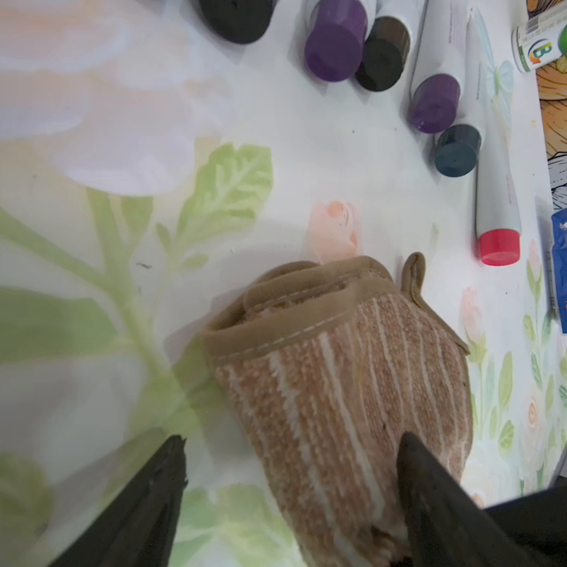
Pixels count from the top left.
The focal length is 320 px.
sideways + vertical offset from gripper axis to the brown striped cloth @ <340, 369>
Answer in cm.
right by 1.2 centimetres, up by 2.3 centimetres
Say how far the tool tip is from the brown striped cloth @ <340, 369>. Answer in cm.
2.8 centimetres
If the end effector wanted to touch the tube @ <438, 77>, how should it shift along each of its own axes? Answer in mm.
right by 86 millimetres, up by 102 millimetres, forward by 161 millimetres
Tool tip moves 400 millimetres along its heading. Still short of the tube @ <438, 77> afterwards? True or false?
false
